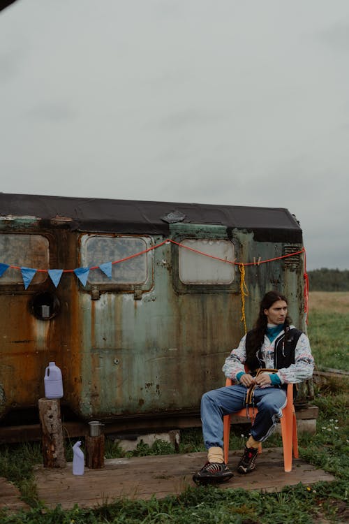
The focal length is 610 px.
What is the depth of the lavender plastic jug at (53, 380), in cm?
553.5
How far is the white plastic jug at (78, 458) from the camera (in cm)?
496.9
